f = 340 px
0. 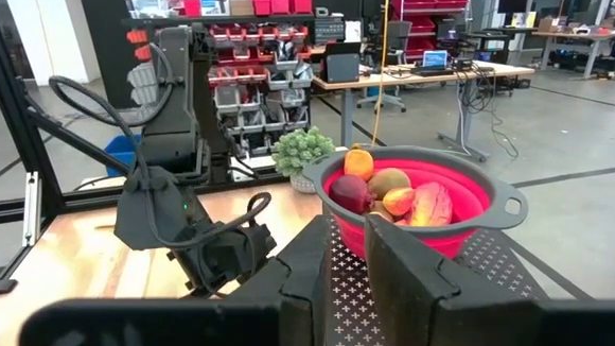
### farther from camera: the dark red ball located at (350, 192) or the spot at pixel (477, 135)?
spot at pixel (477, 135)

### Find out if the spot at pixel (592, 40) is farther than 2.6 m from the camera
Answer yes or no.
Yes.

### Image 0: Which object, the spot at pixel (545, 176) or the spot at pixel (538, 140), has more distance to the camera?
spot at pixel (538, 140)

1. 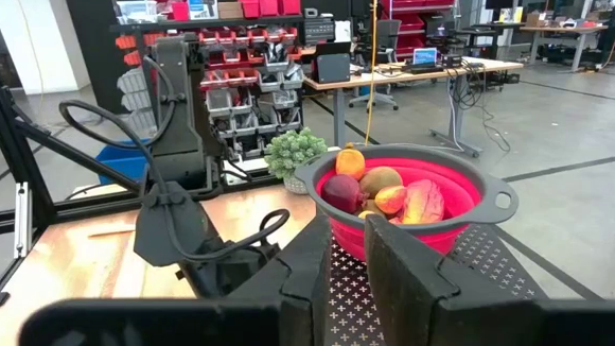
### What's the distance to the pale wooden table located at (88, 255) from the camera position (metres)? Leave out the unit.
0.65

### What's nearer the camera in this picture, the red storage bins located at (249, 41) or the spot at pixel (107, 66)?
red storage bins located at (249, 41)

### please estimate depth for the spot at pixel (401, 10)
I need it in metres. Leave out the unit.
4.82

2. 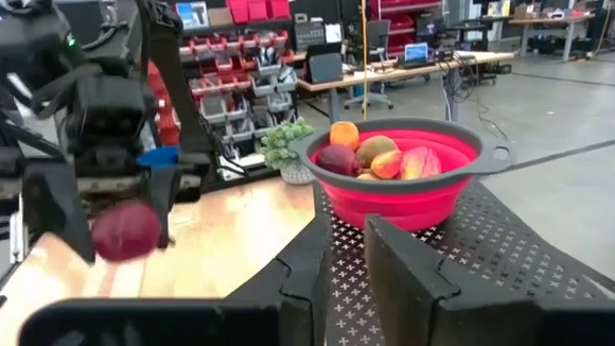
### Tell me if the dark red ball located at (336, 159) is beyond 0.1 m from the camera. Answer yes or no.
Yes.

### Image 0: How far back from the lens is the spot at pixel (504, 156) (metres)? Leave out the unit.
3.09

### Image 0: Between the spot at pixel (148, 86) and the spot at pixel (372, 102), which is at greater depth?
spot at pixel (372, 102)

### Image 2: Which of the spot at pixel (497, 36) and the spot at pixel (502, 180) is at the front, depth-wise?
spot at pixel (502, 180)

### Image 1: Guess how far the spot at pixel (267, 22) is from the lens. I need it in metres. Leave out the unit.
2.22

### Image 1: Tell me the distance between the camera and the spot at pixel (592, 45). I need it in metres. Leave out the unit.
5.68

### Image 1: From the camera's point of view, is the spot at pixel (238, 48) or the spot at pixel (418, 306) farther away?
spot at pixel (238, 48)

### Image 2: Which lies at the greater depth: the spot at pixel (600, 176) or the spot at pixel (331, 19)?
spot at pixel (331, 19)

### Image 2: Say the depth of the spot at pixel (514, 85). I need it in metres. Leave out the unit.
4.86

